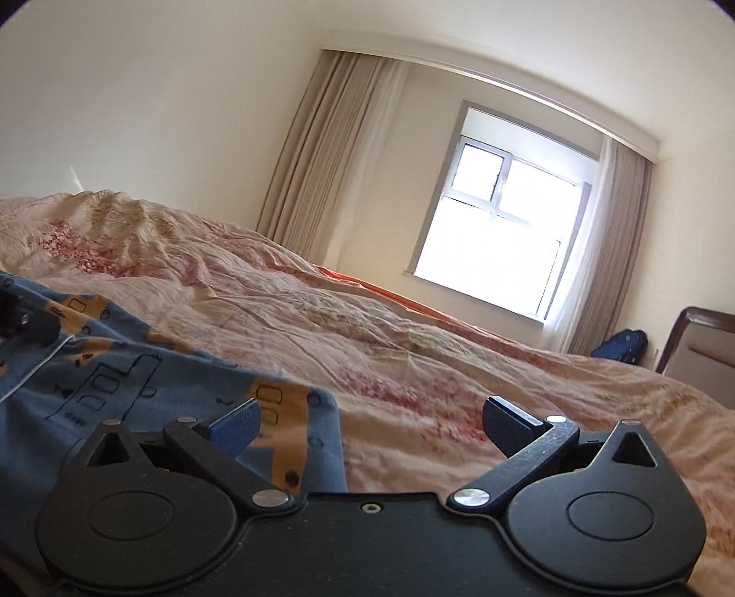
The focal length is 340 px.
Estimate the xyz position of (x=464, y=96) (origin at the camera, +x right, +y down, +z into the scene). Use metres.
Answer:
(0.813, -1.951, 2.507)

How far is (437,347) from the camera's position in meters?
0.454

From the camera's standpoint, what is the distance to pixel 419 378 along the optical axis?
354 millimetres

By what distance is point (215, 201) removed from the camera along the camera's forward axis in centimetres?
213.4

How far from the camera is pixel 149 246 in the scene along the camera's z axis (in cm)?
43.4

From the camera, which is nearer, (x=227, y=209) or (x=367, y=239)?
(x=227, y=209)

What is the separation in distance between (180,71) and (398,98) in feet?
6.406

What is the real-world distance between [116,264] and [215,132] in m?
1.945

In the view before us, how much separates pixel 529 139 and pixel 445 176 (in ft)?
3.198

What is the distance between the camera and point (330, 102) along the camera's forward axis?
8.415 feet

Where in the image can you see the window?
[500, 243]

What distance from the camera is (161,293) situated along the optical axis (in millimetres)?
321

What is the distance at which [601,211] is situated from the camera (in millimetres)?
2326

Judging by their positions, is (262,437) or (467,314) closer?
(262,437)

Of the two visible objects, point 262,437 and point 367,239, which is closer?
point 262,437

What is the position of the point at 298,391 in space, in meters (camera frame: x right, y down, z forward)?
(-0.046, 0.047, 0.210)

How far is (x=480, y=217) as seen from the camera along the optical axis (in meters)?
3.262

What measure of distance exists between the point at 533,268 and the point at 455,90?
1920 mm
